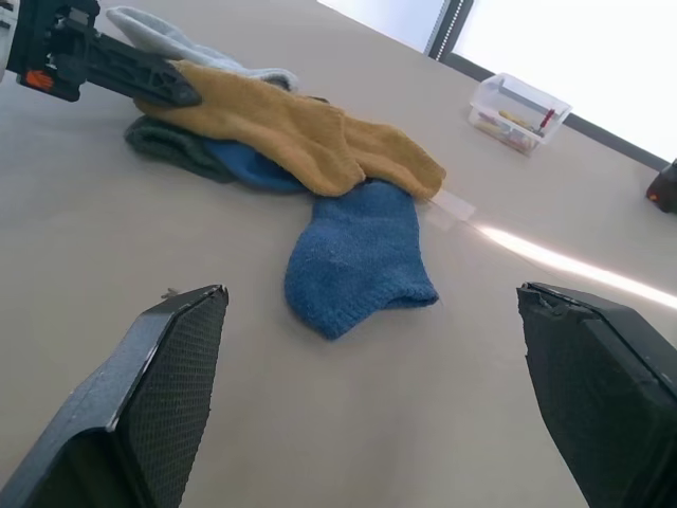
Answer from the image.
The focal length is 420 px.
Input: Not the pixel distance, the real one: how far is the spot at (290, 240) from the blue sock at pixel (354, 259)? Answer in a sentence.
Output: They're about 4.7 centimetres apart.
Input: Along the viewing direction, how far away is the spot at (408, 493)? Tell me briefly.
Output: Depth: 17.0 centimetres.
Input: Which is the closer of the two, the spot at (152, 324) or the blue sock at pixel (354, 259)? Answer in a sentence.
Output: The spot at (152, 324) is nearer.
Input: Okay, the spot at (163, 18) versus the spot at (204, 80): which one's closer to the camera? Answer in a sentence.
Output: The spot at (204, 80) is closer.
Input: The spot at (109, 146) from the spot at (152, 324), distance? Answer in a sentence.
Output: My estimate is 25.2 centimetres.
